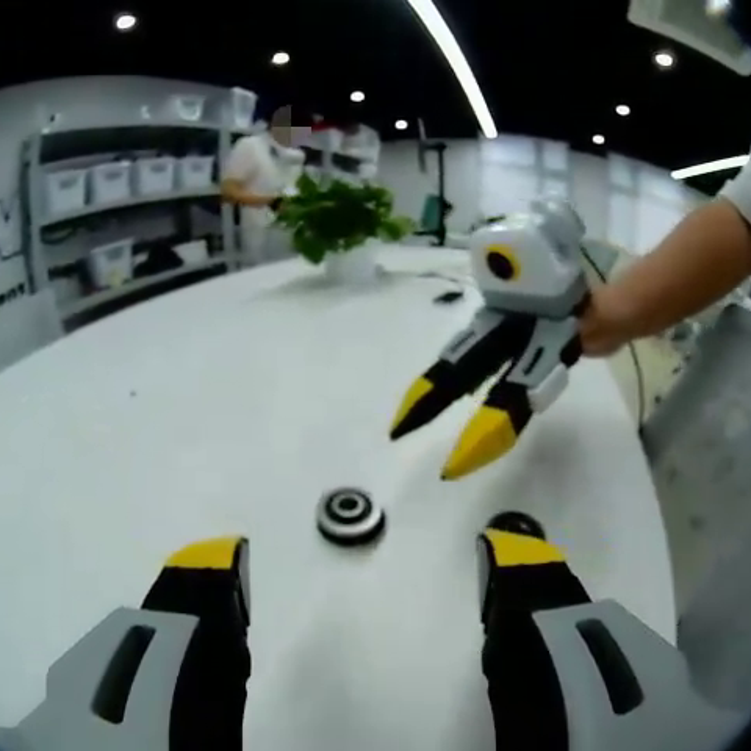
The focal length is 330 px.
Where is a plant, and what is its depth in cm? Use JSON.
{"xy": [334, 218], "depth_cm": 72.7}
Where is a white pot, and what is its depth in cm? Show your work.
Position in the image: (354, 266)
Edges: (325, 269), (376, 260)
Size in the image = √((376 − 325)² + (269 − 260)²) = 52 px
Actual size ≈ 13.7 cm
Distance from the camera = focal length × actual size ÷ size in the image = 330 × 13.7 ÷ 52 = 86.9 cm
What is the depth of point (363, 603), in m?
0.157
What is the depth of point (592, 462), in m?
0.242
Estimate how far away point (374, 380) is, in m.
0.384
